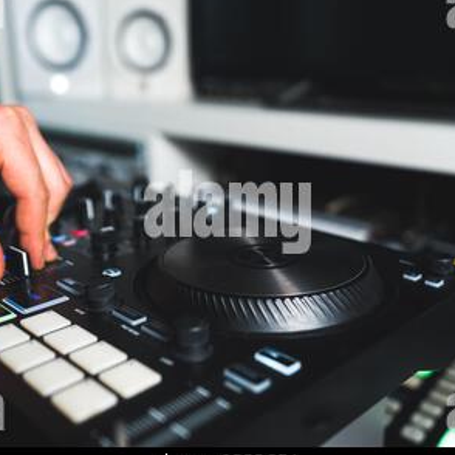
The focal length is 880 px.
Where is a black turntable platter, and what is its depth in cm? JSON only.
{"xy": [265, 283], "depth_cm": 51.0}
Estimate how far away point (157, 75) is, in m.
1.727
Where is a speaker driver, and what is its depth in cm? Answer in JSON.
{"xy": [58, 34], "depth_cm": 168.5}
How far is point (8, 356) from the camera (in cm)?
46.4
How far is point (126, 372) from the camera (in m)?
0.448
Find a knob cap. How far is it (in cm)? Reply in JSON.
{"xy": [192, 339], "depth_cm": 45.7}
